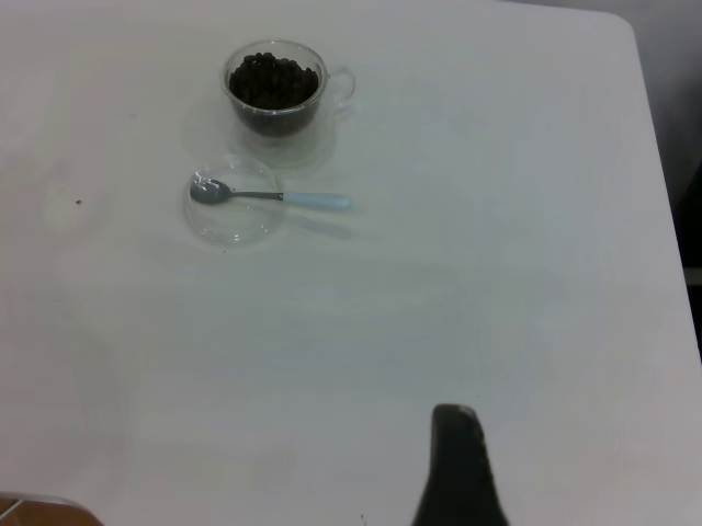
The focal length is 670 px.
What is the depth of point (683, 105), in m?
0.873
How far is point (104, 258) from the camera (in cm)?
53.2
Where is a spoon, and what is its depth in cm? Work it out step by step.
Location: (205, 191)
Edges: (190, 190), (347, 197)
Span in the image = sqrt((347 - 190)**2 + (197 - 190)**2) = 157 px
Actual span ~ 13.5 cm
Depth = focal length * actual span / span in the image = 670 * 13.5 / 157 = 57.6 cm
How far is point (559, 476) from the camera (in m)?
0.458
